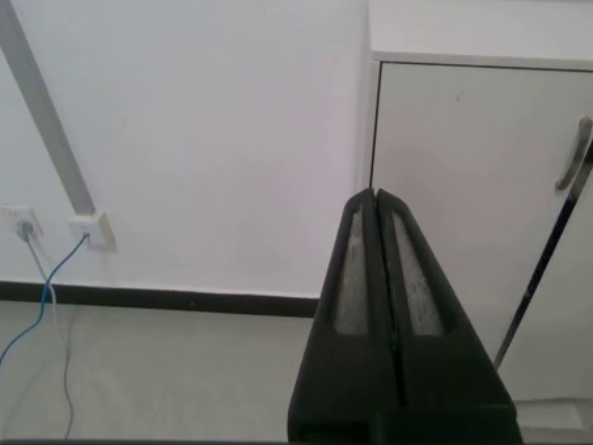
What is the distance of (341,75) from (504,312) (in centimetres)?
43.4

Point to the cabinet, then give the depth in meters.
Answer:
(499, 178), 0.456 meters

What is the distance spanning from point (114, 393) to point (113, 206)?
1.285ft

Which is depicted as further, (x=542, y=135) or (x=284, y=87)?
(x=284, y=87)

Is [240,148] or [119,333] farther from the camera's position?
[119,333]

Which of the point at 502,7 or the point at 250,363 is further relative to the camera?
the point at 250,363

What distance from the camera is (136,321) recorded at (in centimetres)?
106.3

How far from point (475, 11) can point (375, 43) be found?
20.6cm

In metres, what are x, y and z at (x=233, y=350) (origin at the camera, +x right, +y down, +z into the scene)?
(-0.139, 0.287, 0.988)

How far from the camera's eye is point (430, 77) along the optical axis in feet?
1.288

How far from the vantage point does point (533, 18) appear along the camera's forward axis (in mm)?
481

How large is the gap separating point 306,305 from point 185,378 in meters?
0.303

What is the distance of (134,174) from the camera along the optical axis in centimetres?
84.1

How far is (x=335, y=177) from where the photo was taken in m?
0.791

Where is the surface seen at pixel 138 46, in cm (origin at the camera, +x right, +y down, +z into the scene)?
(-24.0, -26.9, 68.6)

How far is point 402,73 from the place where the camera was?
393mm

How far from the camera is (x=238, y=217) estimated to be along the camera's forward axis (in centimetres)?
87.9

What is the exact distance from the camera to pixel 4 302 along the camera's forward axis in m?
1.132
